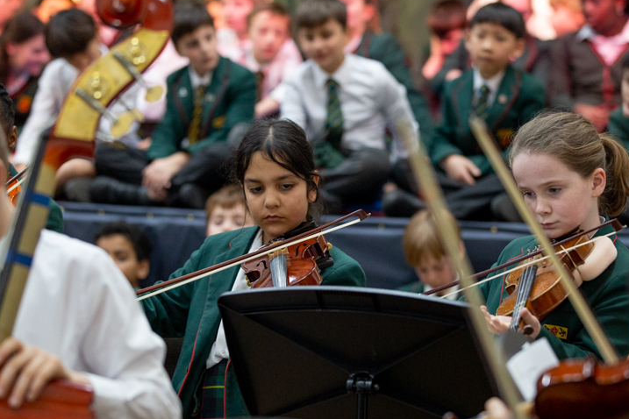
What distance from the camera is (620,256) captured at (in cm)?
406

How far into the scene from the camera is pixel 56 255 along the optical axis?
9.63ft

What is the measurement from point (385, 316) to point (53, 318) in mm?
891

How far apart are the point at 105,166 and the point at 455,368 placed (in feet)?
17.4

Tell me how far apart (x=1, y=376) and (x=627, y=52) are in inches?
199

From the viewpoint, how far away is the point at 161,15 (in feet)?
10.8

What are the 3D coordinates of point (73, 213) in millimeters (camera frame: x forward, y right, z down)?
(7906, -1039, 17)

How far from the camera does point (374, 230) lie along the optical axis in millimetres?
7080

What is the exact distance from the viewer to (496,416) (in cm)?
261

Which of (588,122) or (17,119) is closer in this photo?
(588,122)

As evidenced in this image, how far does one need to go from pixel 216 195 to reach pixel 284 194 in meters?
2.45

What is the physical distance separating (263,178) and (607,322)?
1071 millimetres

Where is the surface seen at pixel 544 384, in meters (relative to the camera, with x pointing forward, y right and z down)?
(2.62, 0.33, 0.25)

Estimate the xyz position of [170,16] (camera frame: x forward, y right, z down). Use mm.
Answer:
(3323, -260, -350)

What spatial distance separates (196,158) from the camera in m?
8.04

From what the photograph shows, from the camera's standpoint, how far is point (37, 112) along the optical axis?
29.8 ft

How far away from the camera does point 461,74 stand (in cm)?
820

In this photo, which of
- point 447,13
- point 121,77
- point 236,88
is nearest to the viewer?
point 121,77

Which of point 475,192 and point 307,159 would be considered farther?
point 475,192

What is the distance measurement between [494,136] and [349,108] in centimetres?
66

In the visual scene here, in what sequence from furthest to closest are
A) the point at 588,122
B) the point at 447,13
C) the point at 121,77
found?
the point at 447,13
the point at 588,122
the point at 121,77

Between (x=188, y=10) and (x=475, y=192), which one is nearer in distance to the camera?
(x=475, y=192)

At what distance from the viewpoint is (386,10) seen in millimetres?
12572
